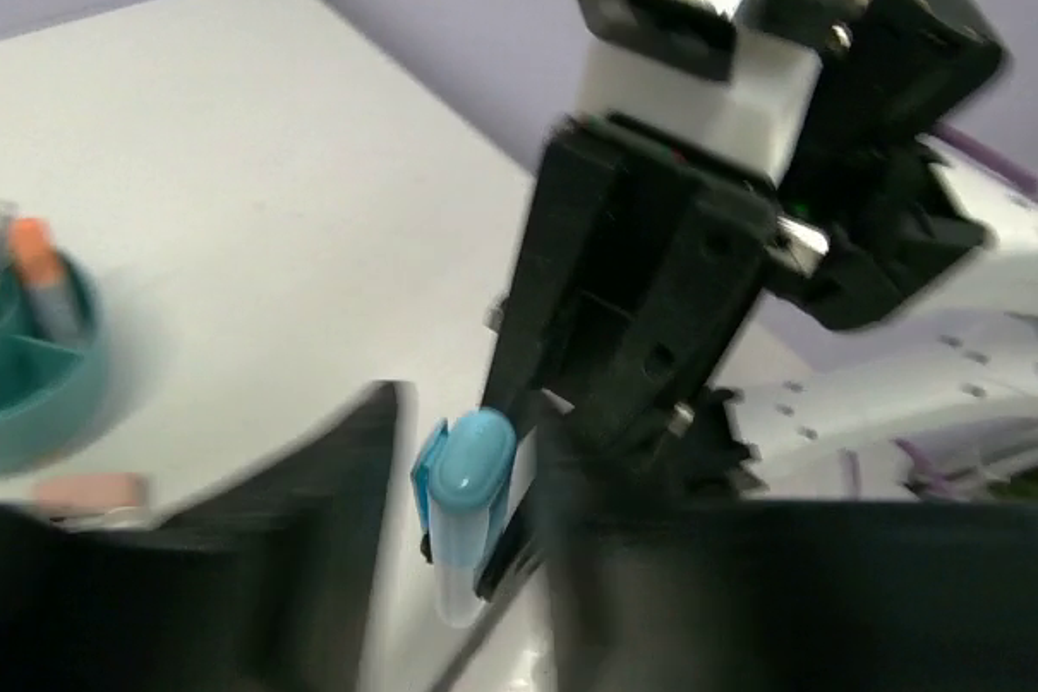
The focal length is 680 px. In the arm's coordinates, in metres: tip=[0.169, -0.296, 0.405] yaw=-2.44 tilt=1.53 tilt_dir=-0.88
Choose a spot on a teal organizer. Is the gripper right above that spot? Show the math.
Teal organizer: pixel (11, 364)
Where the gripper would land: (272, 685)
Gap right in the image ~ -0.202 m
Gap up in the image ~ 0.156 m
Image right, in the arm's axes = (cos(yaw), sin(yaw)) = (cos(-2.44), sin(-2.44)) = (-0.764, -0.645)
Image up, in the arm's axes = (-sin(yaw), cos(yaw)) = (0.645, -0.764)
Move = gap right * image right + gap up * image up = -0.202 * (-0.764, -0.645) + 0.156 * (0.645, -0.764) = (0.255, 0.011) m
Goal = tip + move = (0.169, -0.296) + (0.255, 0.011) = (0.424, -0.285) m
Length of the move = sqrt(0.255**2 + 0.011**2) = 0.255 m
Lined up (within 0.02 m)? 0.255 >= 0.02, so no
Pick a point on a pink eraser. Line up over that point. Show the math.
Pink eraser: pixel (95, 493)
Where the gripper would land: (272, 685)
Gap right in the image ~ -0.137 m
Gap up in the image ~ 0.097 m
Image right, in the arm's axes = (cos(yaw), sin(yaw)) = (cos(-2.44), sin(-2.44)) = (-0.764, -0.645)
Image up, in the arm's axes = (-sin(yaw), cos(yaw)) = (0.645, -0.764)
Move = gap right * image right + gap up * image up = -0.137 * (-0.764, -0.645) + 0.097 * (0.645, -0.764) = (0.167, 0.014) m
Goal = tip + move = (0.169, -0.296) + (0.167, 0.014) = (0.336, -0.282) m
Length of the move = sqrt(0.167**2 + 0.014**2) = 0.168 m
Lined up to begin with (within 0.02 m)? 0.168 >= 0.02, so no
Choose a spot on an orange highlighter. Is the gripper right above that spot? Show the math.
Orange highlighter: pixel (36, 261)
Where the gripper would land: (272, 685)
Gap right in the image ~ -0.204 m
Gap up in the image ~ 0.214 m
Image right, in the arm's axes = (cos(yaw), sin(yaw)) = (cos(-2.44), sin(-2.44)) = (-0.764, -0.645)
Image up, in the arm's axes = (-sin(yaw), cos(yaw)) = (0.645, -0.764)
Move = gap right * image right + gap up * image up = -0.204 * (-0.764, -0.645) + 0.214 * (0.645, -0.764) = (0.294, -0.032) m
Goal = tip + move = (0.169, -0.296) + (0.294, -0.032) = (0.463, -0.328) m
Length of the move = sqrt(0.294**2 + (-0.032)**2) = 0.296 m
Lined up (within 0.02 m)? 0.296 >= 0.02, so no
